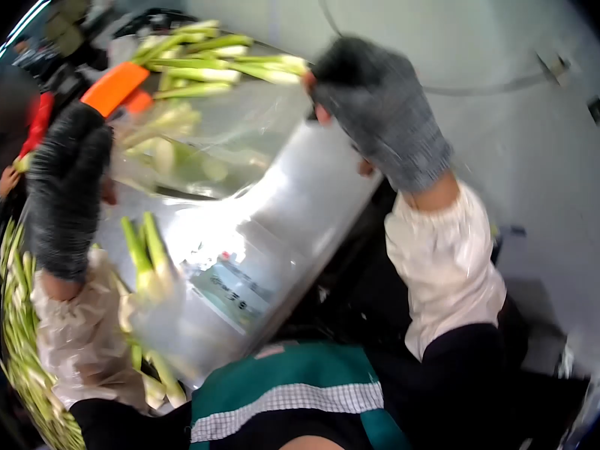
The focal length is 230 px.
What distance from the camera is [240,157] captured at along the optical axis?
231 mm

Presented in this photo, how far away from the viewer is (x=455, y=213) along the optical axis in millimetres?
146

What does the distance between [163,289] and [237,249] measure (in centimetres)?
19.6

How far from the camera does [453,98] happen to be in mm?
457

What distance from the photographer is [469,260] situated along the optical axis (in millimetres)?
161

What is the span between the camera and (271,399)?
17.1 cm

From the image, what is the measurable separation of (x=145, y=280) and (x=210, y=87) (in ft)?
1.803

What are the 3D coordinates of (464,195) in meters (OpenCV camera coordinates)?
(0.129, -0.024, 0.146)

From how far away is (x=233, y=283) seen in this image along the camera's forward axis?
474mm

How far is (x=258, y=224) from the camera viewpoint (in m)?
0.520

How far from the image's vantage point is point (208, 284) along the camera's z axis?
464 millimetres

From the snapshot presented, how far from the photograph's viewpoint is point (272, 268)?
1.622ft

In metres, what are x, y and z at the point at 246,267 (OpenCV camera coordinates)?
(-0.117, 0.094, 0.490)

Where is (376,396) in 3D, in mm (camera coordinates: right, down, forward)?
(79, 176, 178)

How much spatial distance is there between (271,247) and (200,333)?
0.252 metres
